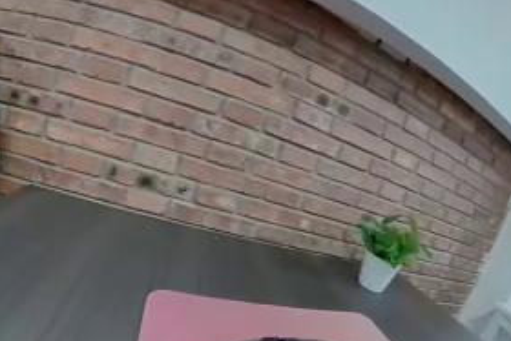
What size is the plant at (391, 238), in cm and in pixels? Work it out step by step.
True span ~ 14.6 cm
Endpoints: (383, 219), (405, 267)
Span in the image = sqrt((405 - 383)**2 + (267 - 219)**2) = 53 px
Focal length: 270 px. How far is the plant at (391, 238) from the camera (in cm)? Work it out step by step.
Depth = focal length * true span / span in the image = 270 * 14.6 / 53 = 74.4 cm
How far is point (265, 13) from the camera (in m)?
0.630
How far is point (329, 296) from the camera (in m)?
0.612
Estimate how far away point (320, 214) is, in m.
0.840
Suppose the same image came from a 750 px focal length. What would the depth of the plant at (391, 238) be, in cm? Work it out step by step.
Depth = focal length * true span / span in the image = 750 * 14.6 / 53 = 206.6 cm
